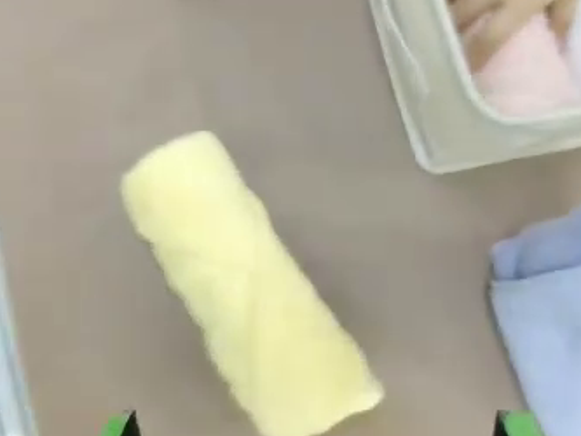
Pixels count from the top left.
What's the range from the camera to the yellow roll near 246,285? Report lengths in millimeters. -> 404 millimeters
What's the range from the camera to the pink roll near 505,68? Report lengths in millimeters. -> 427 millimeters
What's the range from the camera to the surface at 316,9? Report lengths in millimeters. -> 510 millimeters
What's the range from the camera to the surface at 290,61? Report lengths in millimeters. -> 503 millimeters
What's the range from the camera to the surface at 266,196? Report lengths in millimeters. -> 489 millimeters
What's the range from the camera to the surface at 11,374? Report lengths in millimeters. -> 596 millimeters
